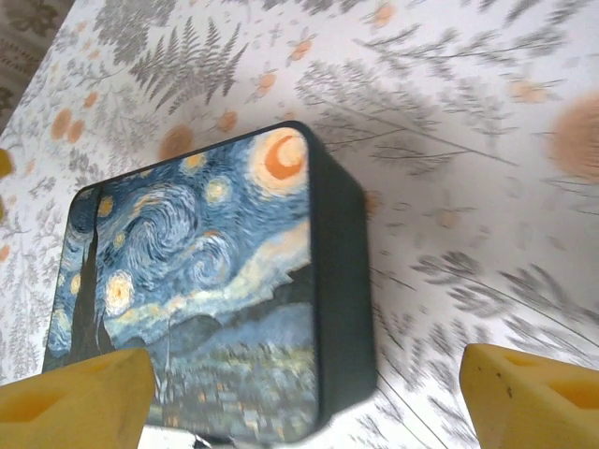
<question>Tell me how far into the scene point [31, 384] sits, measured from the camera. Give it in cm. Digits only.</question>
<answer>7</answer>
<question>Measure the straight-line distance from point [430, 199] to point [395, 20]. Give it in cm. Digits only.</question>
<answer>13</answer>
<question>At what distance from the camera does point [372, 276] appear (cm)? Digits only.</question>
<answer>20</answer>
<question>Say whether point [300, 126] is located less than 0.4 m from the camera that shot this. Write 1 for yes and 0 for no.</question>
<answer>1</answer>
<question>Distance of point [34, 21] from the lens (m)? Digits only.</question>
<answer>0.54</answer>
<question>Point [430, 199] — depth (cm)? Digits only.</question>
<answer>20</answer>
